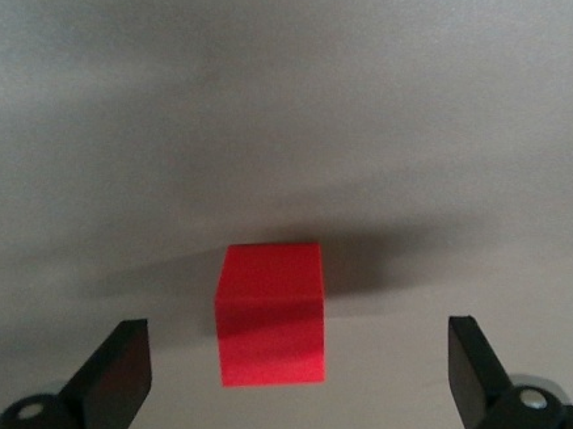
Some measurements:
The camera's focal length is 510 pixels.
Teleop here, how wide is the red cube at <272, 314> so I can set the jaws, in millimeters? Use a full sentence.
In reality, the red cube at <272, 314> is 35 millimeters wide.
